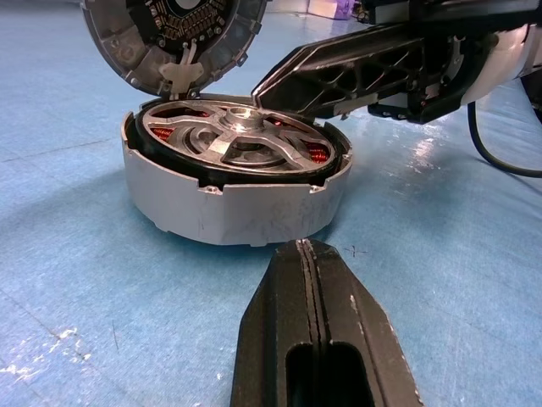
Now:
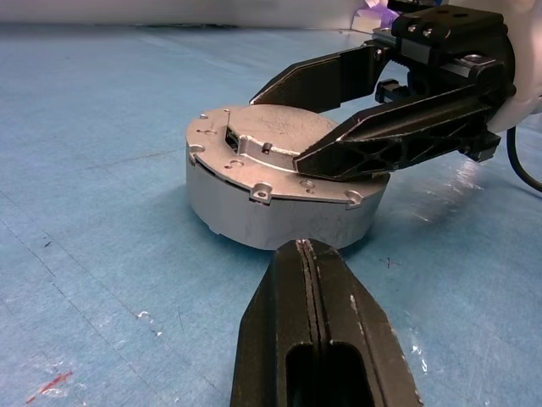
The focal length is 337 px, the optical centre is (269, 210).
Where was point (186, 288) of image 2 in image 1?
[124, 297]
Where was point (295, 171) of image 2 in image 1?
moved
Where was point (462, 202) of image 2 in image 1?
[424, 183]
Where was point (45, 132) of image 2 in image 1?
out of view
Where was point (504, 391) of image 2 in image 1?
[477, 383]
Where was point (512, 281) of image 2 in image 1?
[478, 262]
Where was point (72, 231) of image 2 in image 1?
out of view
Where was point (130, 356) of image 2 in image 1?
[47, 390]
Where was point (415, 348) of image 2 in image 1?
hidden
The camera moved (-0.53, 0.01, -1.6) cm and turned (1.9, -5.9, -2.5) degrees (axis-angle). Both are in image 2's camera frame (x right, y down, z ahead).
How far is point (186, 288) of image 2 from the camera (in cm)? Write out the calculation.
Same point in image 1: (124, 297)
Lens distortion: small
Without the rotation = (124, 297) rotated by (-1.9, 5.9, 2.5) degrees = (159, 300)
Shift in x = 159 − 186 = -27 px
Pixels from centre = 159 − 269 = -110 px
Depth = (focal length × move right − pixels from centre × move ahead) / shift = (337 × (-0.53) − (-110) × (-1.6)) / (-27) = (-178.61 − 176) / (-27) = -354.61 / (-27) = 13.1 cm
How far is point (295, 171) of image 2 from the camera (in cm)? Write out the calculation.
Same point in image 1: it moved, so can't triangulate
Depth by eye ≈ 13.1 cm
